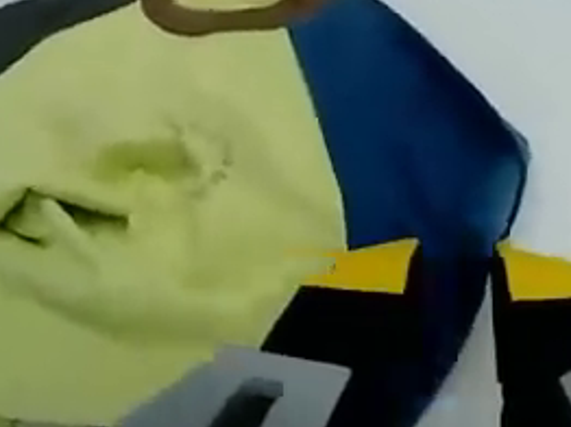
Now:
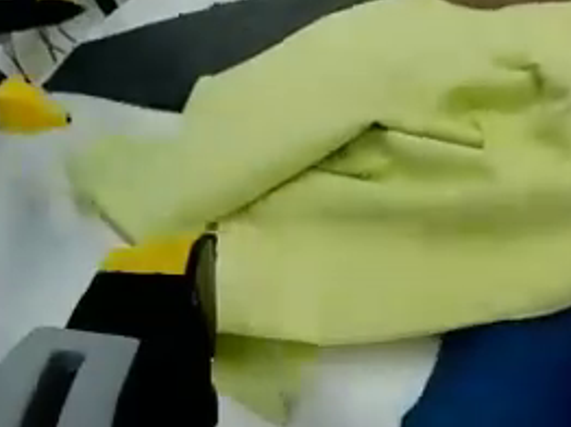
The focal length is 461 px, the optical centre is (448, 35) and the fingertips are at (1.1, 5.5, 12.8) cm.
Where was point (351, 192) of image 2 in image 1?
[18, 263]
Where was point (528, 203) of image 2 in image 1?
[149, 302]
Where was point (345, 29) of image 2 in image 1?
[63, 53]
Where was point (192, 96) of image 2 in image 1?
out of view
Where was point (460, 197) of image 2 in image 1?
[89, 287]
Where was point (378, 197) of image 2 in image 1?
[29, 276]
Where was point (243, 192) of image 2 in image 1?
out of view
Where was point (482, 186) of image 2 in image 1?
[109, 275]
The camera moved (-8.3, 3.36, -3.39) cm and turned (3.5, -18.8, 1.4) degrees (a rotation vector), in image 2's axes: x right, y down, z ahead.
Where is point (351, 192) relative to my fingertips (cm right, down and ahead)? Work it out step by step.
Same point in image 1: (18, 263)
Lens distortion: too large to triangulate
Depth ≈ 17.5 cm
Right of the camera ≈ -3.9 cm
Down from the camera ≈ 6.3 cm
Offset = (right, down, depth) − fingertips = (-3.9, 6.3, 17.5) − (1.1, 5.5, 12.8) = (-5.0, 0.8, 4.7) cm
Between the fingers? no
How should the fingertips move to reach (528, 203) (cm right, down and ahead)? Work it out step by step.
Same point in image 1: (149, 302)
Lens distortion: too large to triangulate
Depth ≈ 15.0 cm
Right of the camera ≈ 2.8 cm
Down from the camera ≈ 5.8 cm
Offset = (right, down, depth) − fingertips = (2.8, 5.8, 15.0) − (1.1, 5.5, 12.8) = (1.7, 0.3, 2.2) cm
Between the fingers? no
